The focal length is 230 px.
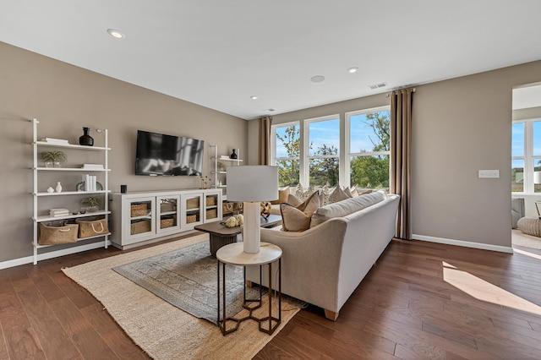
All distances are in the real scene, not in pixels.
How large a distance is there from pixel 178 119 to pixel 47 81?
1.90 m

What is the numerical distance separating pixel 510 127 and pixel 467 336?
128 inches

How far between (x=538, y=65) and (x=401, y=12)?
2.59 meters

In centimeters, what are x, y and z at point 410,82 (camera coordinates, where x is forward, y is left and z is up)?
(379, -233, 162)

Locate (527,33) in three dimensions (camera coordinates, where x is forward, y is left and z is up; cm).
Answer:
(248, -280, 160)

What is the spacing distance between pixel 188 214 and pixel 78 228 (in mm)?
1555

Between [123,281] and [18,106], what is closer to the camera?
[123,281]

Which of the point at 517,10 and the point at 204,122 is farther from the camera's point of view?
the point at 204,122

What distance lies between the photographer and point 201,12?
2162 mm

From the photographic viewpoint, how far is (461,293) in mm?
2121

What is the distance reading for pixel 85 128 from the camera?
316 centimetres

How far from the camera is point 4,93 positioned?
2703mm

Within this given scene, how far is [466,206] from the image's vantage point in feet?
11.7

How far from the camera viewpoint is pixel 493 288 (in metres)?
2.21

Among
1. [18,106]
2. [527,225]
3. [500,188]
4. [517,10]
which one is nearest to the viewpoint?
[517,10]

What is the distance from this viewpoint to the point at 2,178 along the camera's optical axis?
2.69 meters

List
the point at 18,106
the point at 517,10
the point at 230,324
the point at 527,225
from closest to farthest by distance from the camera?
the point at 230,324, the point at 517,10, the point at 18,106, the point at 527,225

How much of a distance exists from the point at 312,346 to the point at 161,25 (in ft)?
10.3

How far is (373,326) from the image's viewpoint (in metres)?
1.66

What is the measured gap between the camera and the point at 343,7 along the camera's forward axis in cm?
208

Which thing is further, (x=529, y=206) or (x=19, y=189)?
(x=529, y=206)

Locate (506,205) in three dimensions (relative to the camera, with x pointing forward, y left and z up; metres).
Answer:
(3.27, -3.40, -0.37)

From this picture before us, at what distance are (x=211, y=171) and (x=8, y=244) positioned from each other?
3236 mm
